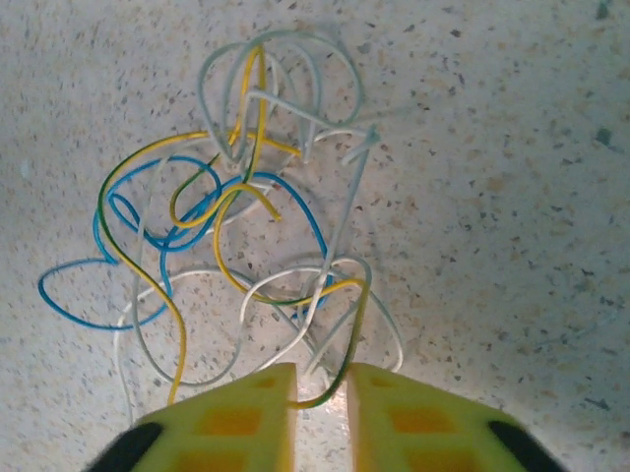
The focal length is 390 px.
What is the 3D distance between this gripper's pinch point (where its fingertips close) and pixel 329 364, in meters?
0.038

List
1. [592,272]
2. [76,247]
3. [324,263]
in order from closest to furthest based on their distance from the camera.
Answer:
[592,272] → [324,263] → [76,247]

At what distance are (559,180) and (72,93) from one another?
209 millimetres

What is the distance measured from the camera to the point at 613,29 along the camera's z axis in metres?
0.094

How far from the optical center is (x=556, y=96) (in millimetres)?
100

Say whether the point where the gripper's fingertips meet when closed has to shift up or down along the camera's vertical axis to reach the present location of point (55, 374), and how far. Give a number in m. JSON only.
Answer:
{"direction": "down", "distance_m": 0.035}

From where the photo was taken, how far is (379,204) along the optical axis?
0.398 feet

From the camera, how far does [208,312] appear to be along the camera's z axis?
6.00 inches

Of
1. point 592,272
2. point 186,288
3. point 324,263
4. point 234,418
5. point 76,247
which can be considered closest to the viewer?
point 234,418

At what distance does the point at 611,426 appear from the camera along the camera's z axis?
0.318ft

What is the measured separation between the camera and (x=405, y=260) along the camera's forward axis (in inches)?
4.66

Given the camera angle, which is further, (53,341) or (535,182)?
(53,341)

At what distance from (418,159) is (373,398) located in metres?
0.072

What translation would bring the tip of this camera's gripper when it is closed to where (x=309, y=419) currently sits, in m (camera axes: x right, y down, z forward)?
(-0.004, 0.028, 0.041)

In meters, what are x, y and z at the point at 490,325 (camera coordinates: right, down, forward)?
(0.049, 0.024, 0.108)

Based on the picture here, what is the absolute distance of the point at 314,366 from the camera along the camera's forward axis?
0.133m

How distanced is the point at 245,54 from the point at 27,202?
0.152 meters

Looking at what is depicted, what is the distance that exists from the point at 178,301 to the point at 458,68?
132 millimetres

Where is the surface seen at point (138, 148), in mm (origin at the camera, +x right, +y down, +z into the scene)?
(-77, -40, 167)

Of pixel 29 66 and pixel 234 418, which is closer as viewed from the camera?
pixel 234 418

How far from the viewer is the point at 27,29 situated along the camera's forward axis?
0.653 feet

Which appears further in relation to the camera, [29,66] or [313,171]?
[29,66]

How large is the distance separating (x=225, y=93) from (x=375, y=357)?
0.109 metres

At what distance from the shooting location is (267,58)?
13.7 cm

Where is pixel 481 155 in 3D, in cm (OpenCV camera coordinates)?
(4.7, -2.4, 10.8)

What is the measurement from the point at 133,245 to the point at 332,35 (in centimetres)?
11.9

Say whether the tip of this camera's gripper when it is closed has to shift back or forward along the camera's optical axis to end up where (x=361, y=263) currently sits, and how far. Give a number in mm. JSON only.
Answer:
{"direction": "forward", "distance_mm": 27}
